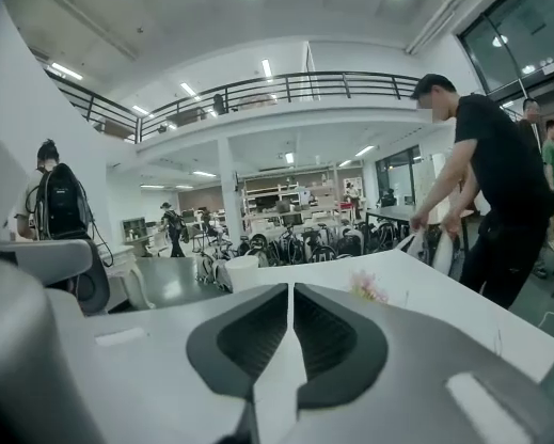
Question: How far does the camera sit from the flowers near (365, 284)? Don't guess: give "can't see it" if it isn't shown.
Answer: around 0.32 m

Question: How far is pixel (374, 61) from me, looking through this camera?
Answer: around 2.28 m

